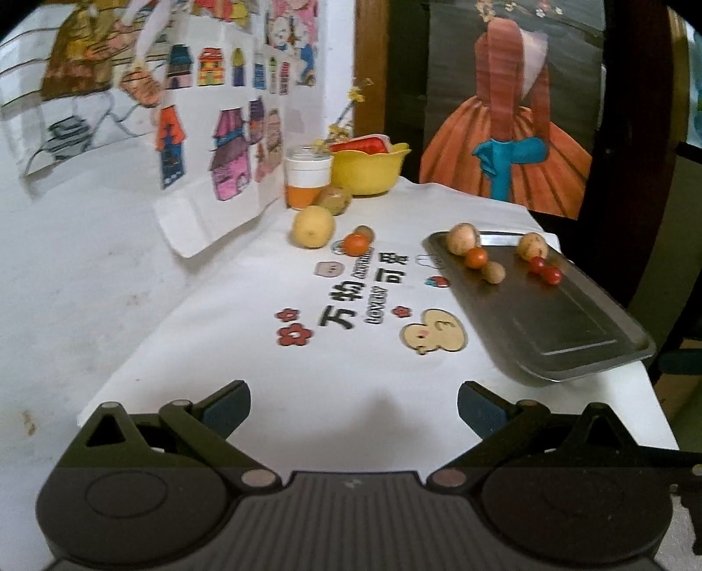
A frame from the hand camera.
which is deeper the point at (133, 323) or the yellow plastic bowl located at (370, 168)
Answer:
yellow plastic bowl located at (370, 168)
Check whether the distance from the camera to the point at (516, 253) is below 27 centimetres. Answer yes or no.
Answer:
No
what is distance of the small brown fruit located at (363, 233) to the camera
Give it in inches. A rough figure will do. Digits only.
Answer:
17
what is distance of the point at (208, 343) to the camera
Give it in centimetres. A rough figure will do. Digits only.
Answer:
26
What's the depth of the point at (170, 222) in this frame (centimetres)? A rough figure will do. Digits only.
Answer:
27
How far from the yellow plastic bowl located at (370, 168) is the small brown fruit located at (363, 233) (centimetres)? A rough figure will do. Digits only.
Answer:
21
